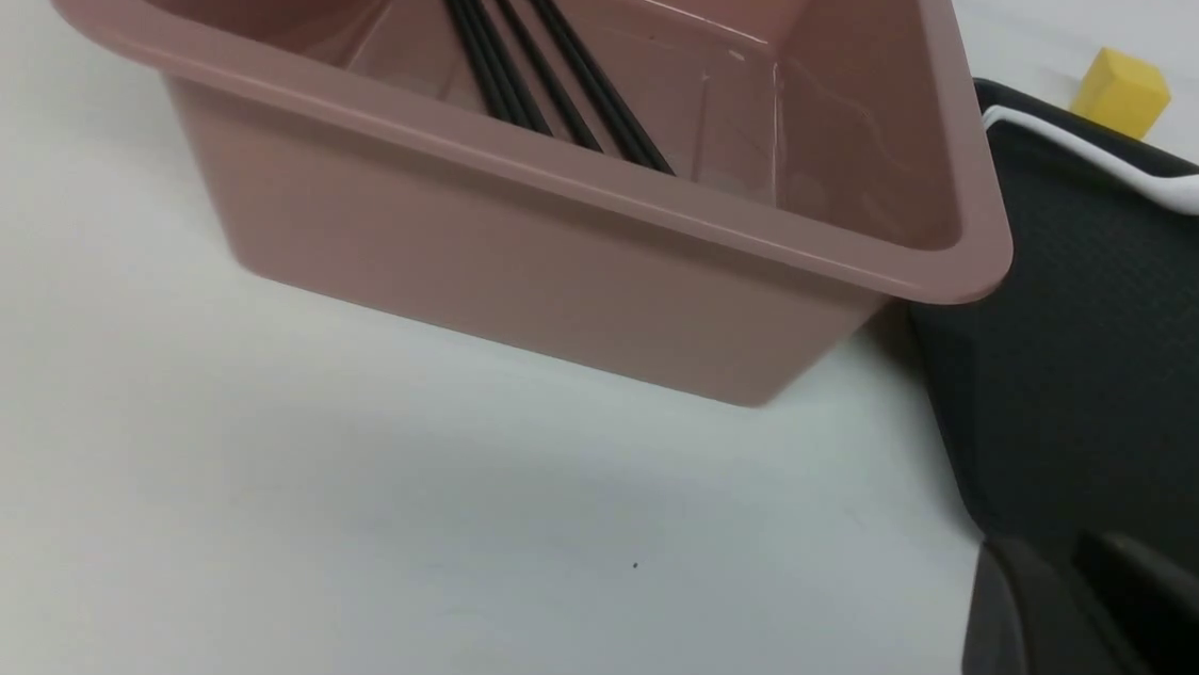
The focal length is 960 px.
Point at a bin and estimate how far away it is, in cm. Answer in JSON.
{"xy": [532, 251], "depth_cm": 23.3}
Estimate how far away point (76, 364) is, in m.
0.227
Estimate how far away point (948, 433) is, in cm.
30.1
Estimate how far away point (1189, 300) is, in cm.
40.7
